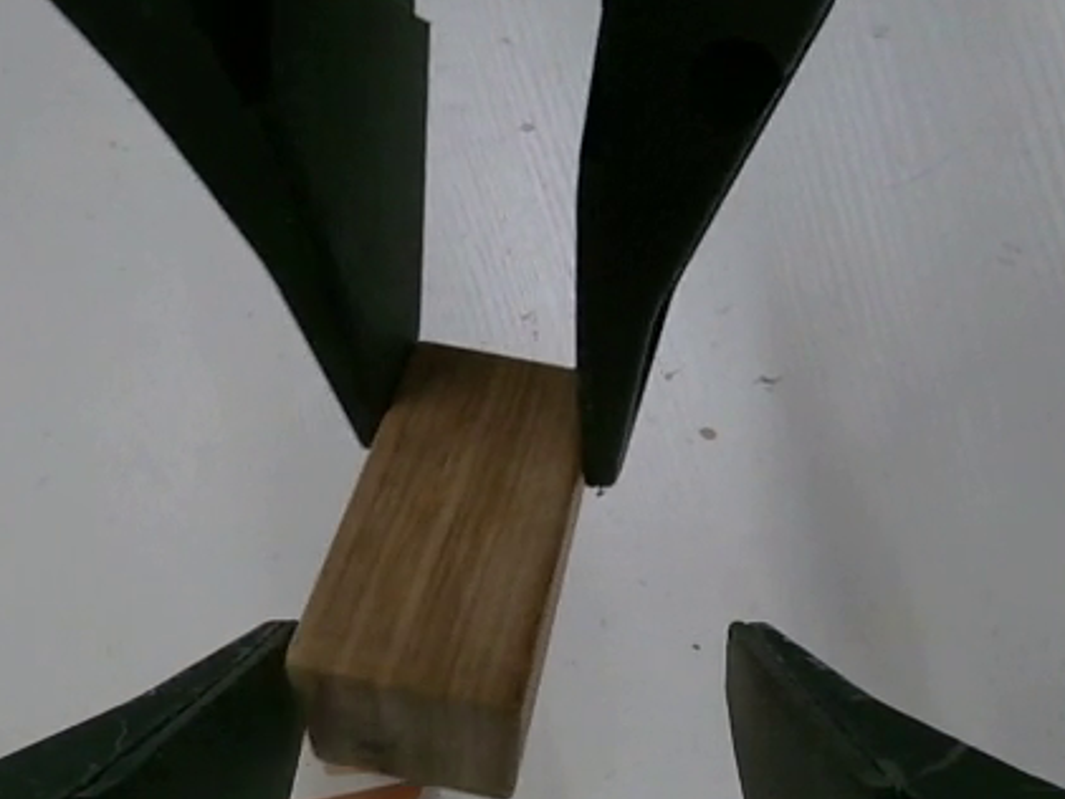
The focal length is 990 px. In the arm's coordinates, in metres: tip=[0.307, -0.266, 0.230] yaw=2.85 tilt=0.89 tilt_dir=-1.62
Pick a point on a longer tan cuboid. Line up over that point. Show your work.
Longer tan cuboid: at (421, 643)
Where the gripper would land: (509, 645)
Error right in the image ≈ -0.003 m
Error up in the image ≈ 0.004 m
Image right, in the arm's axes = (cos(yaw), sin(yaw)) = (cos(2.85), sin(2.85)) = (-0.958, 0.287)
Image up, in the arm's axes = (-sin(yaw), cos(yaw)) = (-0.287, -0.958)
Move = error right × image right + error up × image up = -0.003 × (-0.958, 0.287) + 0.004 × (-0.287, -0.958) = (0.002, -0.005) m
Goal = tip + move = (0.307, -0.266) + (0.002, -0.005) = (0.309, -0.271) m
Distance to move = √(0.002² + (-0.005)²) = 0.005 m
Lined up before moving (within 0.02 m)? 0.005 < 0.02, so yes
